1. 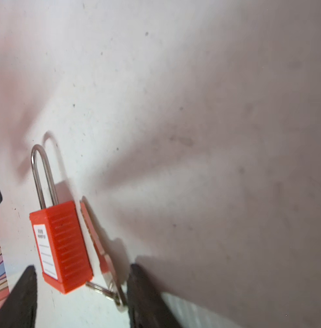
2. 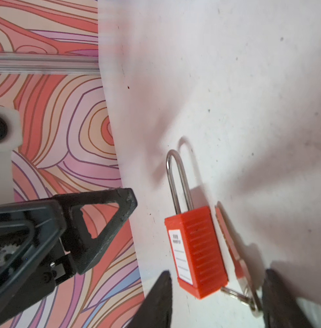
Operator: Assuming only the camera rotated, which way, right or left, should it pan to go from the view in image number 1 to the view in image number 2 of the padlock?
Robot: left
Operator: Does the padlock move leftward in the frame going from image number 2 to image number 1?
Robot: yes
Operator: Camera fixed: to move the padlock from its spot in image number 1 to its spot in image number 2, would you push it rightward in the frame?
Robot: yes
